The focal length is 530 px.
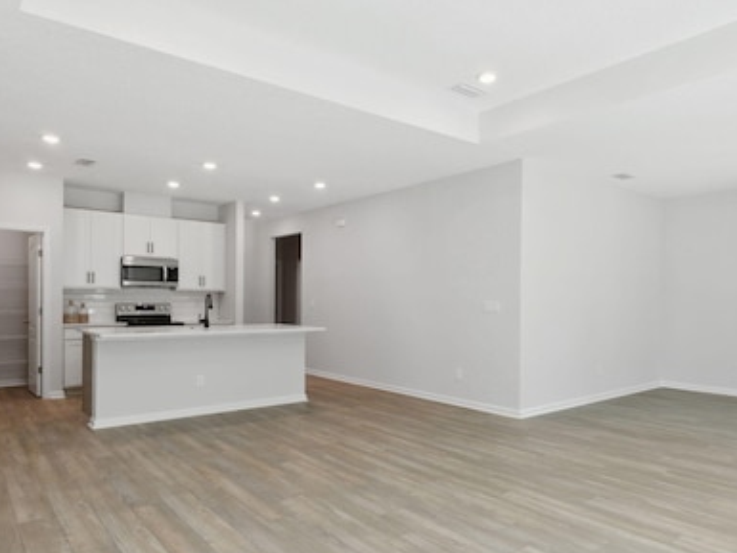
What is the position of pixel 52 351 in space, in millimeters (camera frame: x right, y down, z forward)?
(-3900, 943, 6616)

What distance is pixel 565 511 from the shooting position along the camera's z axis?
10.1 feet

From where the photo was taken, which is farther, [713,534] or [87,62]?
[87,62]

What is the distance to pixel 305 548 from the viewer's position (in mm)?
2576

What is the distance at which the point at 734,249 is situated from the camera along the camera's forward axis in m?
6.99

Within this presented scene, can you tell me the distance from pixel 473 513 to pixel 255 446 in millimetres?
2060

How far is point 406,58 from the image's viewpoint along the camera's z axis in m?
3.99

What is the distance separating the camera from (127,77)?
3712 millimetres

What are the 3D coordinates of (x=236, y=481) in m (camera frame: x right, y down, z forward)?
(-0.89, 1.39, 3.54)

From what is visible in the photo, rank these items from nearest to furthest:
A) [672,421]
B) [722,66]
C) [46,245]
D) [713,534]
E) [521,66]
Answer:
1. [713,534]
2. [722,66]
3. [521,66]
4. [672,421]
5. [46,245]

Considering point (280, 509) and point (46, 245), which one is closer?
point (280, 509)

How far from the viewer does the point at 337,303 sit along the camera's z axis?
8.14 m

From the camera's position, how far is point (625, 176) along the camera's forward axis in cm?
631

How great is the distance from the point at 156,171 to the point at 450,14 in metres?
4.35

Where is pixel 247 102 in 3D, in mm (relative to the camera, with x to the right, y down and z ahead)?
(-903, -1296, 4127)

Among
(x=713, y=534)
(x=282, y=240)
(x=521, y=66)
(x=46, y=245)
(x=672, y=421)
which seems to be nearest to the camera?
(x=713, y=534)

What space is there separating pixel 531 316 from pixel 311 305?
13.4 ft

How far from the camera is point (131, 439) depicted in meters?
4.57

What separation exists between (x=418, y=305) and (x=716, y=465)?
11.9 ft

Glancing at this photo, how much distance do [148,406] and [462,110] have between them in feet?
13.5

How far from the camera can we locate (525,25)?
11.5ft

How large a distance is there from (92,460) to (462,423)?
3.28 meters

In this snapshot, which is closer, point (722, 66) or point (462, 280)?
point (722, 66)
